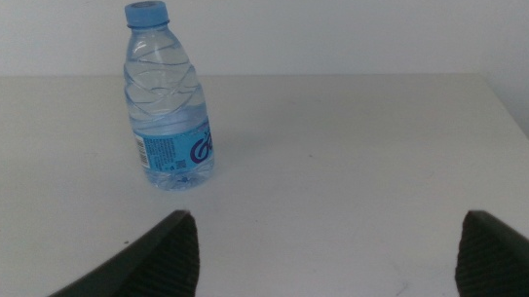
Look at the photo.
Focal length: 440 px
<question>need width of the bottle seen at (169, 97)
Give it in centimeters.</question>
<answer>6.2 centimeters</answer>
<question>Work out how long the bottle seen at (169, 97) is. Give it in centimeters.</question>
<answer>16.5 centimeters</answer>
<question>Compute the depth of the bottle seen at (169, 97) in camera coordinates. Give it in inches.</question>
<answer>14.3 inches</answer>
